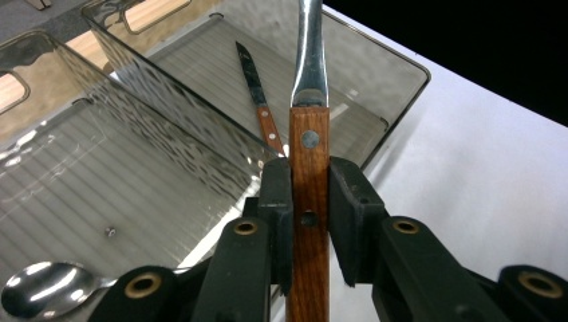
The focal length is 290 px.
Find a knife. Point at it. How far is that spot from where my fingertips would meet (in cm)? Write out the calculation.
Where the fingertips would meet: at (310, 177), depth: about 11.2 cm
Knife: at (308, 297), depth: about 8.8 cm
Forward = object depth - fingertip depth = 8.8 - 11.2 = -2.4 cm
Right of the fingertips: about -0.3 cm
Down from the fingertips: about 3.5 cm
Straight-line distance = sqrt(forward^2 + right^2 + down^2) = sqrt((-2.4)^2 + (-0.3)^2 + 3.5^2) = 4.3 cm
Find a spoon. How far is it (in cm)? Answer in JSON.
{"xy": [52, 286], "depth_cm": 18.9}
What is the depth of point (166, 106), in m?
0.267
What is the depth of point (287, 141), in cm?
28.4
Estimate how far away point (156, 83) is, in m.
0.240
